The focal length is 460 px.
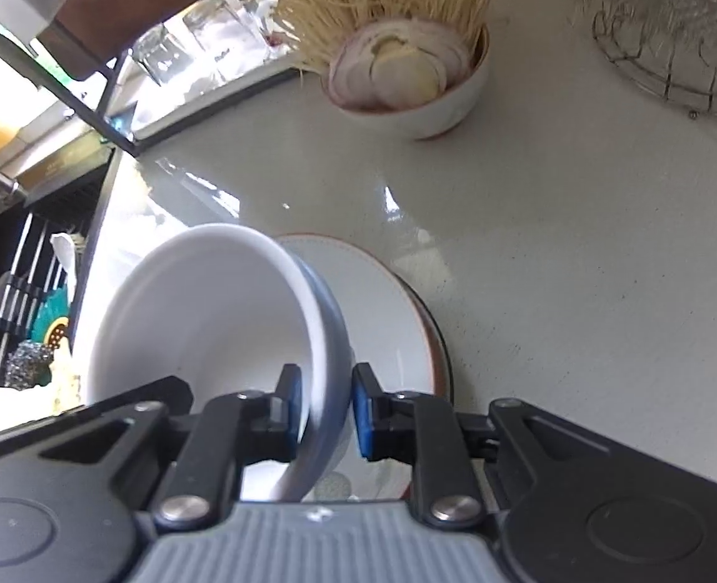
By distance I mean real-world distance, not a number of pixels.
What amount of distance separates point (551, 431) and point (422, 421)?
0.026 m

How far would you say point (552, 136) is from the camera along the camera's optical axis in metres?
0.281

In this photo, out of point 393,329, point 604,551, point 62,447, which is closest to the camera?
point 604,551

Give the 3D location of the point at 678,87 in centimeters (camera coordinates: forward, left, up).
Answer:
(24.4, -22.9, 13.6)

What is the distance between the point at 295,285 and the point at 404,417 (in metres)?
0.055

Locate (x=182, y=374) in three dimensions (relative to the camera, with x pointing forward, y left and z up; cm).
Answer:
(18.5, 7.4, -3.6)

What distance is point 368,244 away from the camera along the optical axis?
0.308m

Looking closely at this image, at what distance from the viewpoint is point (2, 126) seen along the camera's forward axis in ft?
1.936

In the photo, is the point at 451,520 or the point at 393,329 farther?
the point at 393,329

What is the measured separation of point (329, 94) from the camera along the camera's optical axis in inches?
10.84

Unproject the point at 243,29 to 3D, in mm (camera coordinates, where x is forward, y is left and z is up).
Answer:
(410, 115, 269)

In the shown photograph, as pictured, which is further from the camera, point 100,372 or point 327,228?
point 327,228

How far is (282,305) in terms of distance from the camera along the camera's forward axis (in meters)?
0.170

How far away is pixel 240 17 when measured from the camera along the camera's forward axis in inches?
15.49

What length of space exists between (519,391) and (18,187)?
80.2cm

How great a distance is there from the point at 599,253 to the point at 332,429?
0.661 ft

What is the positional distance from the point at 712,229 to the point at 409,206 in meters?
0.202

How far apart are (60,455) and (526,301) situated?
239mm

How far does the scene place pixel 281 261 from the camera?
0.138 metres

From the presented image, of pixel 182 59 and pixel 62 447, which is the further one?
pixel 182 59

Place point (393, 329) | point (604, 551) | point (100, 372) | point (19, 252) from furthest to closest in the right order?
1. point (19, 252)
2. point (393, 329)
3. point (100, 372)
4. point (604, 551)

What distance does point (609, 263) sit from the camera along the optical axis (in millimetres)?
240

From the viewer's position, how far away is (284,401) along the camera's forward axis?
4.13 inches
